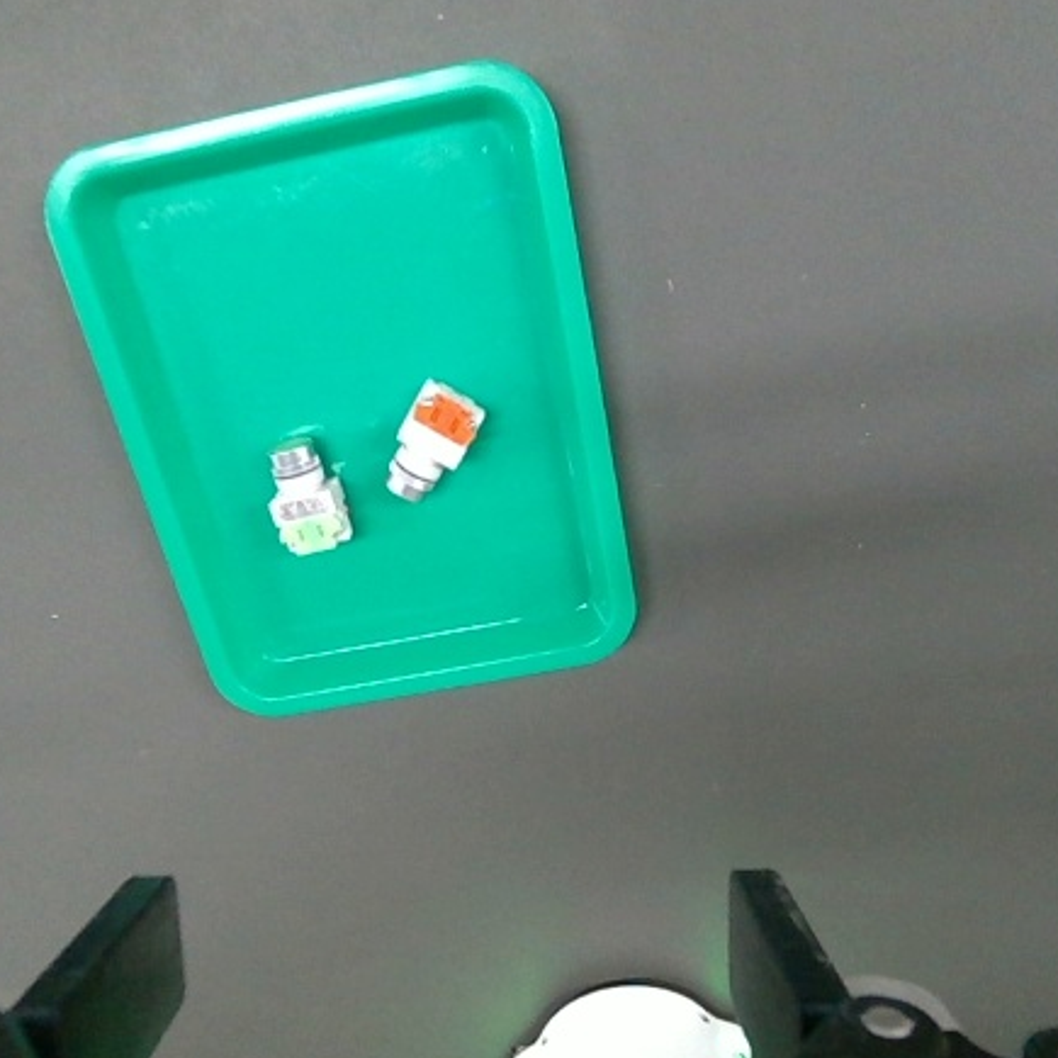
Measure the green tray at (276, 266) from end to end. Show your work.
True size: about 33.2 cm
Edges: (288, 104), (405, 694)
Size in pixels = sqrt((405 - 288)^2 + (694 - 104)^2) = 601 px
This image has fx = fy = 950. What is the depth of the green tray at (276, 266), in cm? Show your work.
Depth = focal length * true size / size in pixels = 950 * 33.2 / 601 = 52.5 cm
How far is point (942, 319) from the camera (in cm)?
51.8
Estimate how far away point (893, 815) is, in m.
0.647
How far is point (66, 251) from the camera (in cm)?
48.2
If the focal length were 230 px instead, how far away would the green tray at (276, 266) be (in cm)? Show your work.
Depth = focal length * true size / size in pixels = 230 * 33.2 / 601 = 12.7 cm
